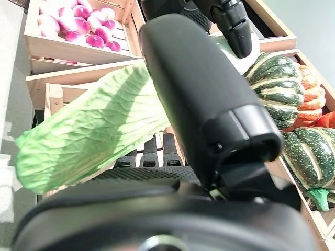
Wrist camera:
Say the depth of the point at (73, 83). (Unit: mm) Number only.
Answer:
413
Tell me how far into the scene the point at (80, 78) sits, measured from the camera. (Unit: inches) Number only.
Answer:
16.1
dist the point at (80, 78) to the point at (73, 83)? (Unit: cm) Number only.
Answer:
2.3
